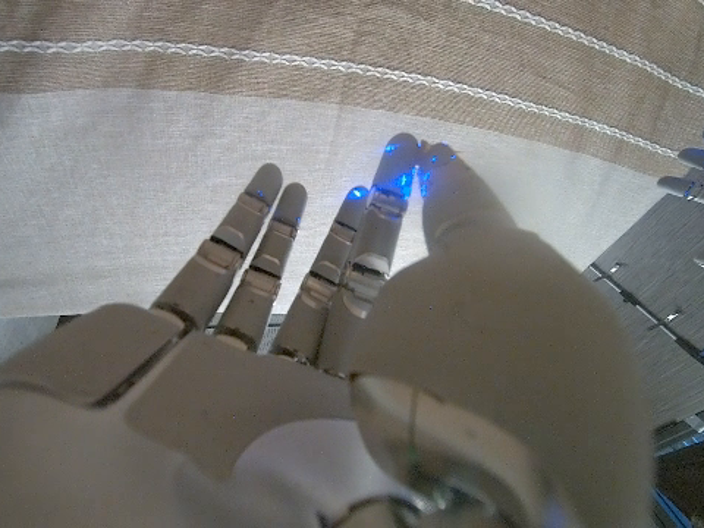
Q1. Which one's nearer, pixel (326, 226) or pixel (669, 329)?
A1. pixel (326, 226)

Q2. Roughly how far is pixel (575, 38) from pixel (484, 24) in the actual scene?
A2. about 181 millimeters

Q3. Now find how far pixel (115, 71) is from pixel (631, 40).
A3. about 856 millimeters

Q4. Give me the range from the camera to pixel (115, 71).
A4. about 440 millimeters

Q5. Find the distance between pixel (631, 40) and the camera.
A5. about 655 millimeters

Q6. From where this photo was taken, how far away is pixel (575, 38)?
A6. about 616 millimeters

Q7. What's the depth of pixel (561, 49) in this frame?
A7. about 619 millimeters

